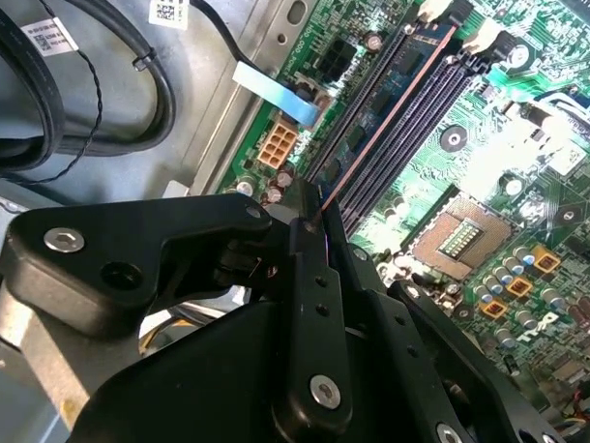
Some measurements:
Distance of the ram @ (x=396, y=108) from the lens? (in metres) 0.145 m
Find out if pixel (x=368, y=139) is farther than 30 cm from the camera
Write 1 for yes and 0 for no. 0
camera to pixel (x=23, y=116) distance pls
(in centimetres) 17.9 cm
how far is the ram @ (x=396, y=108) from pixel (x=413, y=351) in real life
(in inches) 3.7 in
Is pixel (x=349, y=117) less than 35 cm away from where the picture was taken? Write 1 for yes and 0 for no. 1
